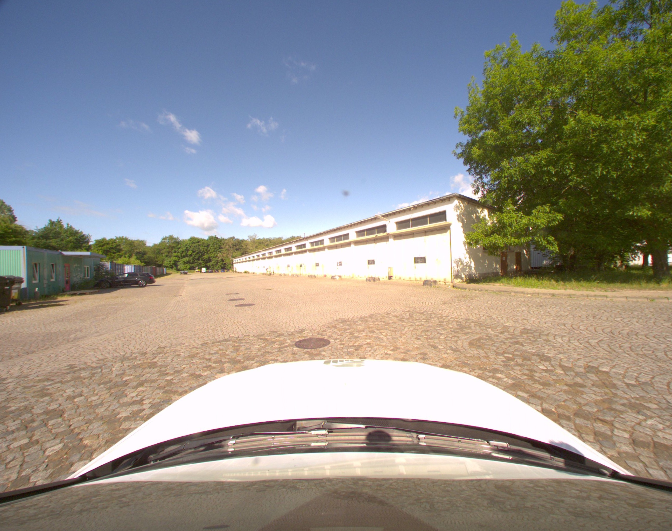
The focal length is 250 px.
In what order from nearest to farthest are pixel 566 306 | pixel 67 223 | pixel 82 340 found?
pixel 82 340 < pixel 566 306 < pixel 67 223

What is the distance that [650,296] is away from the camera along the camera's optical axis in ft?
30.3

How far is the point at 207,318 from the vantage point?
781cm

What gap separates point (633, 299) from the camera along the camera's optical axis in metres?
9.27

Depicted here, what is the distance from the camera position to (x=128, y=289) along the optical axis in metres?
21.6

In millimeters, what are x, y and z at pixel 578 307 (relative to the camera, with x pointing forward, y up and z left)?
(7896, -1353, -7461)

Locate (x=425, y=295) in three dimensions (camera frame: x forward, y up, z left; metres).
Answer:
(11.67, -1.46, -3.95)

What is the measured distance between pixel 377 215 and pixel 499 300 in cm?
1248

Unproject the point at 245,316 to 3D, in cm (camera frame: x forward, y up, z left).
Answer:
(804, -167, 303)

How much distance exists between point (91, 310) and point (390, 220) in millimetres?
18977

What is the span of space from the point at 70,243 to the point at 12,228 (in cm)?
2065

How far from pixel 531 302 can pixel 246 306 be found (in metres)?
10.6

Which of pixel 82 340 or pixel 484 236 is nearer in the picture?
pixel 82 340

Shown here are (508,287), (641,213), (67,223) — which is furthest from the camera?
(67,223)

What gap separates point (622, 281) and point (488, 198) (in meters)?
7.30

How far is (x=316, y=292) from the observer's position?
1481 centimetres

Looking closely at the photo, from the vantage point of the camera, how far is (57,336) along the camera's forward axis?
622 centimetres

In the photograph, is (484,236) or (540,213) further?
(484,236)

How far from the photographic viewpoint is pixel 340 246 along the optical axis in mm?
28877

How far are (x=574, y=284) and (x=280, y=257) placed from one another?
1715 inches

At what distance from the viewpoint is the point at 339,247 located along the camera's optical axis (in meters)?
29.2

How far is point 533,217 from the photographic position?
10808 mm

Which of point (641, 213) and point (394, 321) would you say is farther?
point (641, 213)
